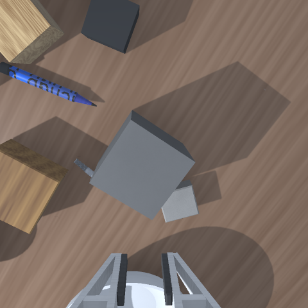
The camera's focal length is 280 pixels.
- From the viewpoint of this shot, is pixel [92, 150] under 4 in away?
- no
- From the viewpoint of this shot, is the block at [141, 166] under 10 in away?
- yes
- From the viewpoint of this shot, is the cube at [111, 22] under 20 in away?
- yes
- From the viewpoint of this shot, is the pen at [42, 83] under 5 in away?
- no
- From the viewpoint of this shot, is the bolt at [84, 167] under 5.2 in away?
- no
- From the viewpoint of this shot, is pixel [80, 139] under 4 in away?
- no
